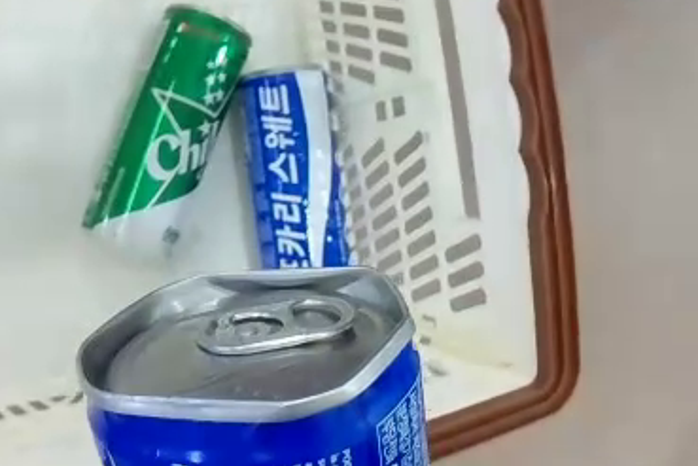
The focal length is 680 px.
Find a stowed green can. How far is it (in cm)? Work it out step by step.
Location: (156, 167)
Endpoints: (124, 245), (215, 17)
Size in the image = sqrt((215 - 124)**2 + (245 - 17)**2) = 245 px
Actual size ~ 13.2 cm
Depth = focal length * actual size / size in the image = 680 * 13.2 / 245 = 36.6 cm
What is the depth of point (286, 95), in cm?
36.0
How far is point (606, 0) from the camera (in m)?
0.470
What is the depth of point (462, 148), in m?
0.274
